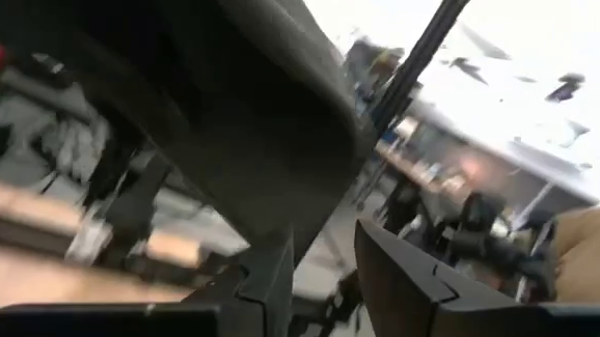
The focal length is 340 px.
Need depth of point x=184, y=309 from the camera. 35 millimeters
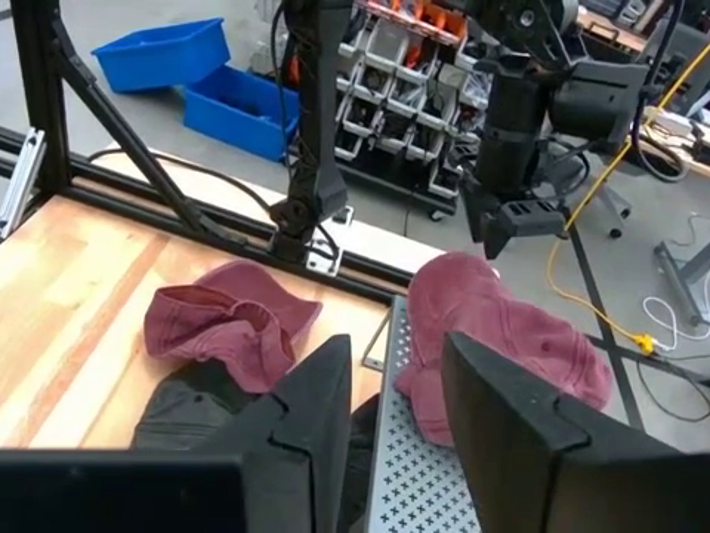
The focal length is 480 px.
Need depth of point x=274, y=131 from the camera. 2307 millimeters
